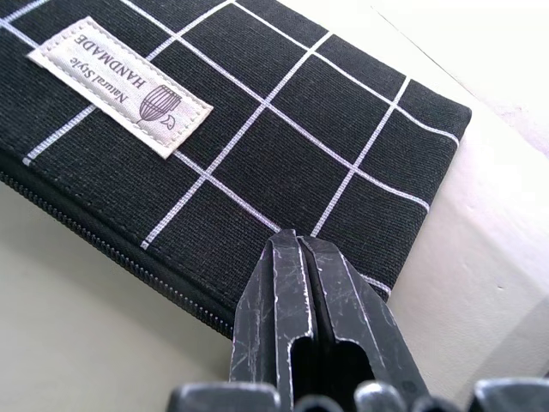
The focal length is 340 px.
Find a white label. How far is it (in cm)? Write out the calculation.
Position in the image: (120, 85)
Opposite edges: (55, 34), (190, 134)
Apparent size = √((190 - 55)² + (134 - 34)²) = 168 px
Real size ≈ 5.8 cm
Distance from the camera = focal length × real size / apparent size = 340 × 5.8 / 168 = 11.7 cm
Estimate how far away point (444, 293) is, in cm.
11.8
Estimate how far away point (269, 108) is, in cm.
12.2
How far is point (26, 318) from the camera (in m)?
0.093
